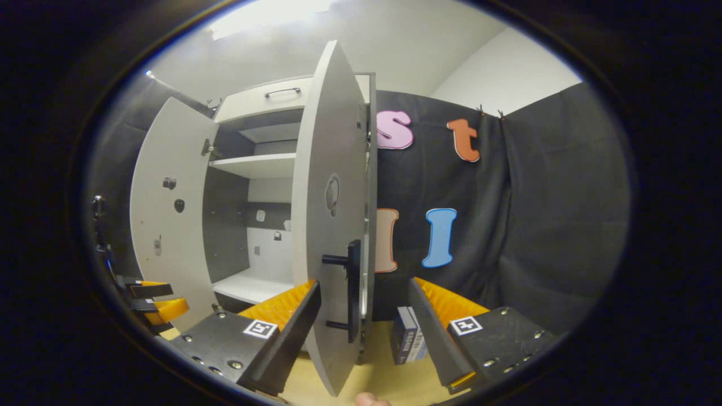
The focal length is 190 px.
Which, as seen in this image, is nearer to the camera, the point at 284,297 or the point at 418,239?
the point at 284,297

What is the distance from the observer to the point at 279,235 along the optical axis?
2.214 feet

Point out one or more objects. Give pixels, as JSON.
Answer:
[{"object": "books", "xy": [408, 341]}, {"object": "desk", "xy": [390, 380]}]

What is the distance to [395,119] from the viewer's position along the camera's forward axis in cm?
72.3

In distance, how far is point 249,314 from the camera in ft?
0.252

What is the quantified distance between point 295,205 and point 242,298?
0.493 meters

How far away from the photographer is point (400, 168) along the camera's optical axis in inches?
28.28

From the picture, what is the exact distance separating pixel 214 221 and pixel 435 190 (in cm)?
85.5

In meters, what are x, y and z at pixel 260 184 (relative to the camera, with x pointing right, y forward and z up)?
(-0.423, 0.664, 0.108)

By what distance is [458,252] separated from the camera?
0.711 meters

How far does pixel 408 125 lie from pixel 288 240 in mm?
774

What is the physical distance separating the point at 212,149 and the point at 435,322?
0.632 meters

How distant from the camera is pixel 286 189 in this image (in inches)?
26.47

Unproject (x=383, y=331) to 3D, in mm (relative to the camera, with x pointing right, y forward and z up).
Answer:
(105, 648, -669)

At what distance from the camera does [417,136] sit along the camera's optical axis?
0.719 m

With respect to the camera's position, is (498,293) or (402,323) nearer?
(402,323)

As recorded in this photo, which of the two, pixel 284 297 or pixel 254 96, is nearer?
pixel 284 297

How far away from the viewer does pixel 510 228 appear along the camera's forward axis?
2.093ft
